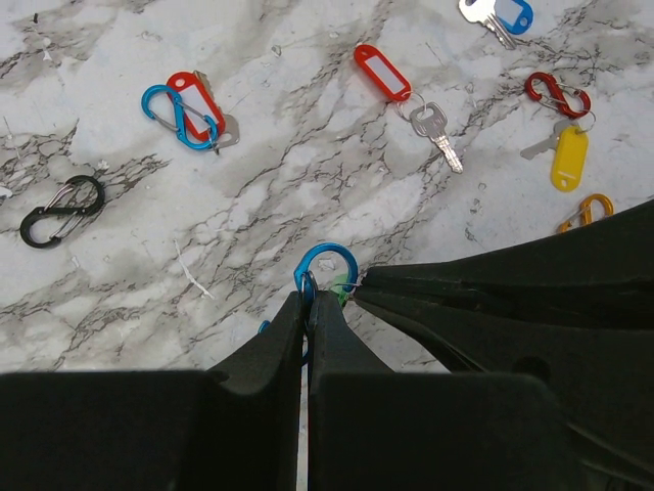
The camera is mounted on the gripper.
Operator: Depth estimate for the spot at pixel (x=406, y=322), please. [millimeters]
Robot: 131 mm.
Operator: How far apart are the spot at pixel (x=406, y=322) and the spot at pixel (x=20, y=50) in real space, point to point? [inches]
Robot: 10.9 in.
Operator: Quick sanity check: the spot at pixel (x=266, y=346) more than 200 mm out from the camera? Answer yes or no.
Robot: No.
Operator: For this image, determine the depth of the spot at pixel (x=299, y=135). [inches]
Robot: 10.2 in.
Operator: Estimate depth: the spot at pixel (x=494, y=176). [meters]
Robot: 0.278 m.
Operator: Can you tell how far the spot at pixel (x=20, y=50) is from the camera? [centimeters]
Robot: 23.8 cm.
